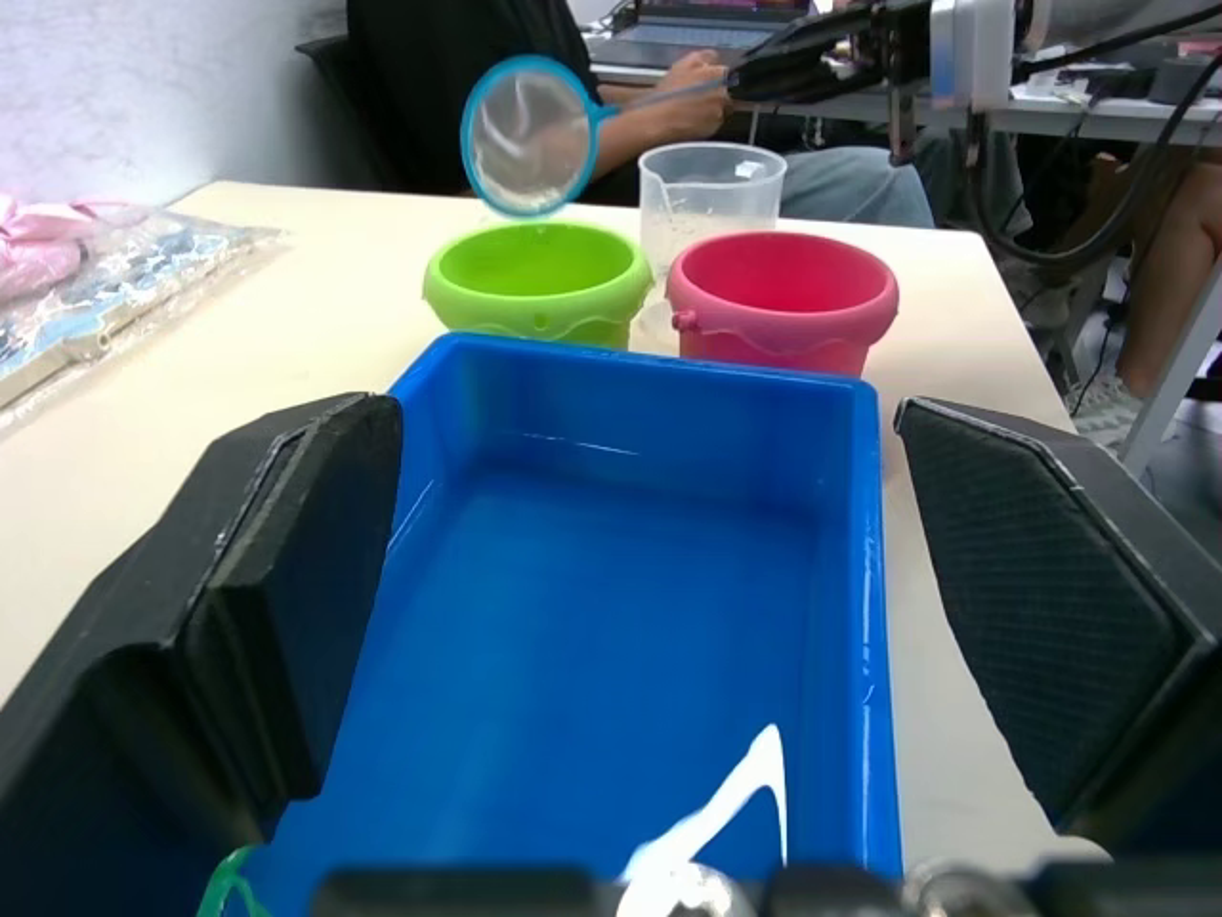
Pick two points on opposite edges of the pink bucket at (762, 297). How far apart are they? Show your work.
True size ≈ 10.7 cm
Edge pixels: (668, 287), (896, 312)
Size in pixels = √((896 − 668)² + (312 − 287)²) = 229 px
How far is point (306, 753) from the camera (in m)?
0.068
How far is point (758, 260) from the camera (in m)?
0.394
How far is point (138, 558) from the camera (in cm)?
6.0
